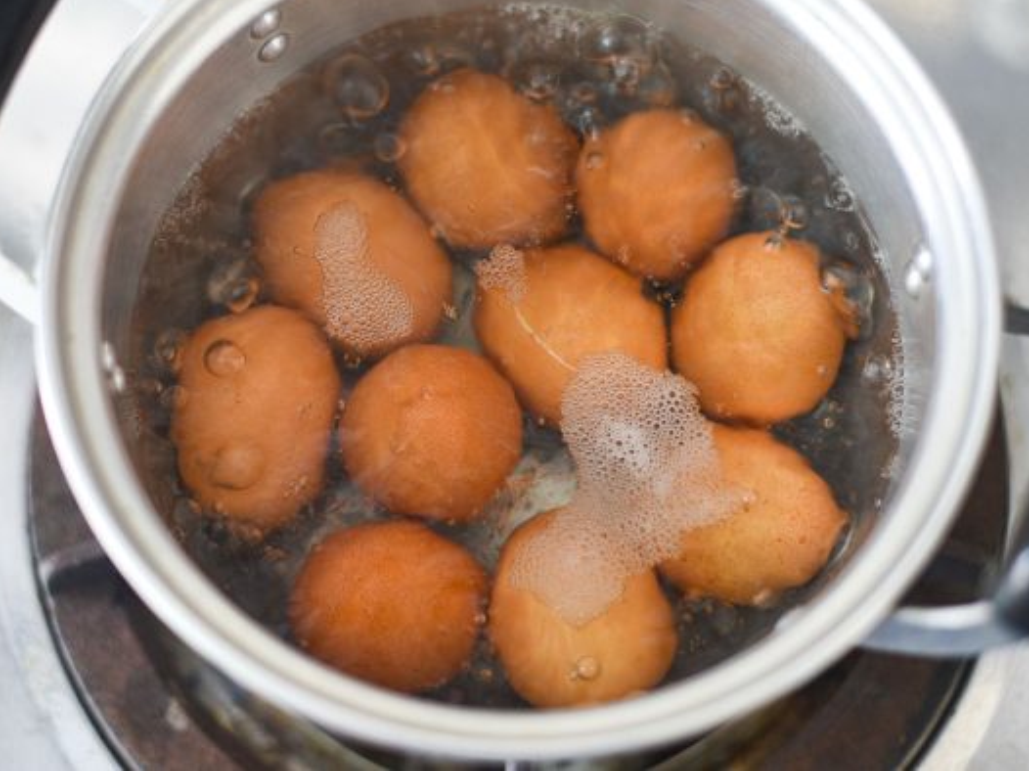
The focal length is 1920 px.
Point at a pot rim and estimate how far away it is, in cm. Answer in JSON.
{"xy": [505, 726], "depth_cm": 40.4}
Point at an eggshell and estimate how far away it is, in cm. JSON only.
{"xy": [255, 413], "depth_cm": 47.8}
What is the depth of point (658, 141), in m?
0.503
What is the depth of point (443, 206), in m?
0.507
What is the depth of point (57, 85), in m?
0.553
